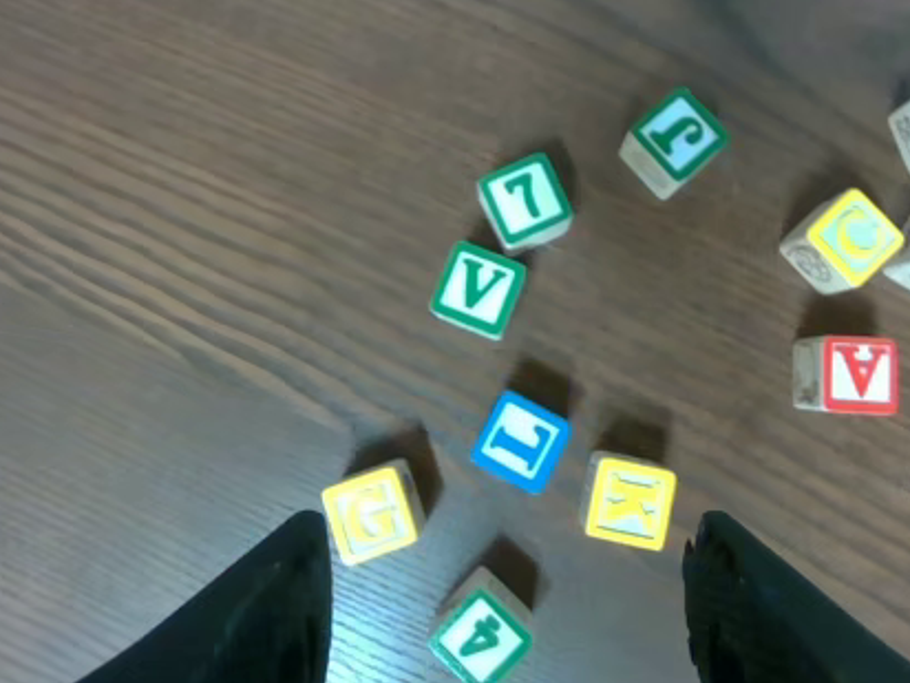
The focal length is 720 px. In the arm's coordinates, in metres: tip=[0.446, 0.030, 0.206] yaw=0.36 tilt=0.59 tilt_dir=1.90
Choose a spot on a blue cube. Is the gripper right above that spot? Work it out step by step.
Blue cube: at (520, 449)
Where the gripper would land: (489, 453)
Error right in the image: about 0.011 m
Error up in the image: about 0.002 m
Image right, in the arm's axes = (cos(yaw), sin(yaw)) = (cos(0.36), sin(0.36)) = (0.936, 0.352)
Image up, in the arm's axes = (-sin(yaw), cos(yaw)) = (-0.352, 0.936)
Move = error right * image right + error up * image up = 0.011 * (0.936, 0.352) + 0.002 * (-0.352, 0.936) = (0.010, 0.006) m
New position = tip + move = (0.446, 0.030) + (0.010, 0.006) = (0.456, 0.036) m
Length of the move = sqrt(0.010^2 + 0.006^2) = 0.012 m
Lined up (within 0.02 m)? 0.012 < 0.02, so yes
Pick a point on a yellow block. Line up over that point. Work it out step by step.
Yellow block: at (372, 507)
Where the gripper would land: (489, 453)
Error right in the image: about -0.044 m
Error up in the image: about -0.021 m
Image right, in the arm's axes = (cos(yaw), sin(yaw)) = (cos(0.36), sin(0.36)) = (0.936, 0.352)
Image up, in the arm's axes = (-sin(yaw), cos(yaw)) = (-0.352, 0.936)
Move = error right * image right + error up * image up = -0.044 * (0.936, 0.352) + (-0.021) * (-0.352, 0.936) = (-0.034, -0.035) m
New position = tip + move = (0.446, 0.030) + (-0.034, -0.035) = (0.412, -0.005) m
Length of the move = sqrt((-0.034)^2 + (-0.035)^2) = 0.049 m
Lined up to begin with (within 0.02 m)? 0.049 >= 0.02, so no
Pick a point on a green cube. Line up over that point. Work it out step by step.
Green cube: at (484, 277)
Where the gripper would land: (489, 453)
Error right in the image: about -0.002 m
Error up in the image: about 0.067 m
Image right, in the arm's axes = (cos(yaw), sin(yaw)) = (cos(0.36), sin(0.36)) = (0.936, 0.352)
Image up, in the arm's axes = (-sin(yaw), cos(yaw)) = (-0.352, 0.936)
Move = error right * image right + error up * image up = -0.002 * (0.936, 0.352) + 0.067 * (-0.352, 0.936) = (-0.025, 0.062) m
New position = tip + move = (0.446, 0.030) + (-0.025, 0.062) = (0.421, 0.092) m
Length of the move = sqrt((-0.025)^2 + 0.062^2) = 0.067 m
Lined up to begin with (within 0.02 m)? 0.067 >= 0.02, so no
